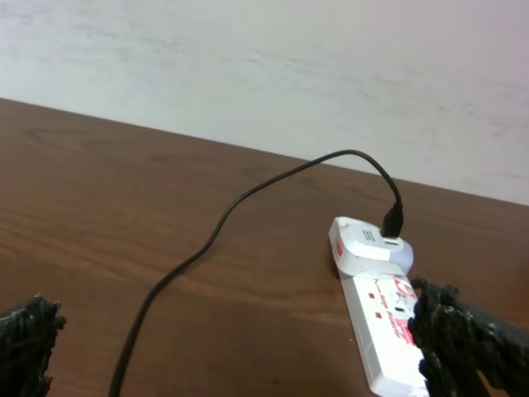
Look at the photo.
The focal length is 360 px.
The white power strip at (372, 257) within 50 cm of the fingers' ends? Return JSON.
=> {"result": true}
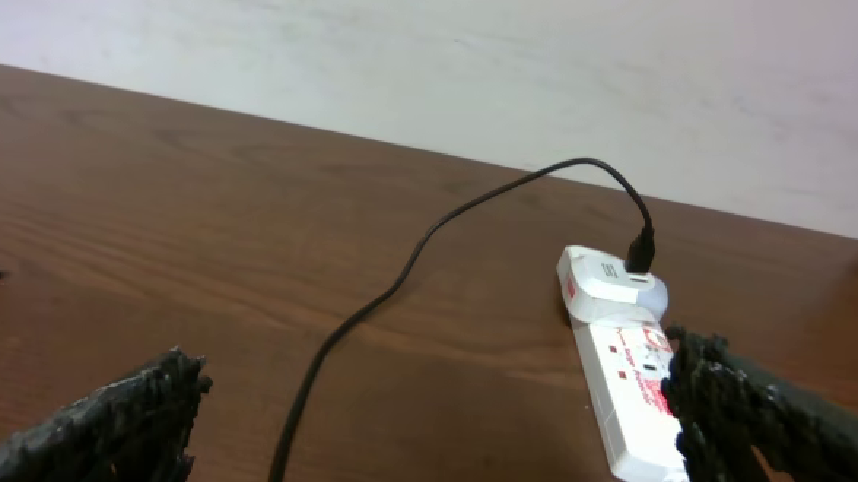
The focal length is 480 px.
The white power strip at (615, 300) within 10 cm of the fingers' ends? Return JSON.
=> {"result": false}
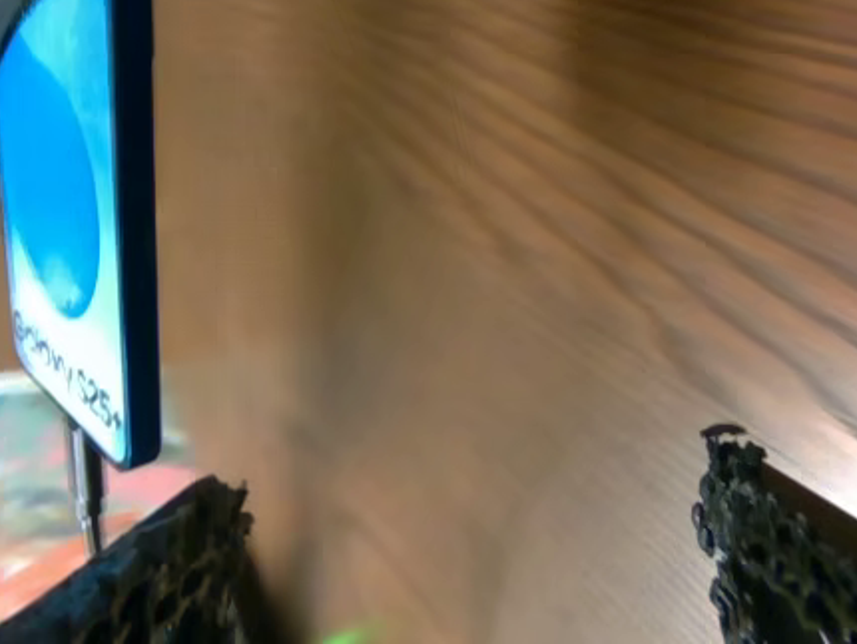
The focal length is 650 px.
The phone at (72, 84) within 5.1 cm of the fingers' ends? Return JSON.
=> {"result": false}
